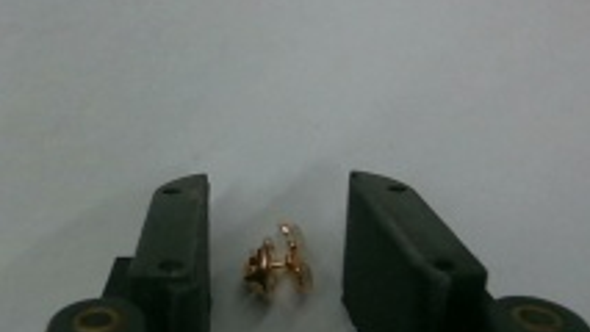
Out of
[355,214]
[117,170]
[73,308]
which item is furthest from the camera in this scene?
[117,170]

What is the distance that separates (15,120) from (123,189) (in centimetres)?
2.6

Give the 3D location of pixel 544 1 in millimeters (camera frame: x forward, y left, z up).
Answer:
(133, -52, 35)

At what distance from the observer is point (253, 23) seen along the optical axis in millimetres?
126

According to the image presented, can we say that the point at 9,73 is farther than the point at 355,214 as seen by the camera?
Yes

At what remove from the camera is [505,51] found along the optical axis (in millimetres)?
129

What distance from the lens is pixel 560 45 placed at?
13.1 centimetres

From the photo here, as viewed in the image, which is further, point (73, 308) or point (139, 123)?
point (139, 123)

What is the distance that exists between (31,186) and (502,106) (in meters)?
0.10

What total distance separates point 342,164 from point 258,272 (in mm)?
27

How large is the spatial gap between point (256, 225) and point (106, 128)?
0.04 m

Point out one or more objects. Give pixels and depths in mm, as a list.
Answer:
- small gold metal earring (275, 264): 112 mm

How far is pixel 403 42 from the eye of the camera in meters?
0.13

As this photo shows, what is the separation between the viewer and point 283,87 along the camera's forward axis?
0.402 feet

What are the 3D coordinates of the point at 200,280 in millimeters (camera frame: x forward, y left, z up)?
(75, 12, -15)

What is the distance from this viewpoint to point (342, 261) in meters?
0.12

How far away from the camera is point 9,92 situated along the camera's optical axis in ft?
0.38

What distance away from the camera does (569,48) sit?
13.1 cm
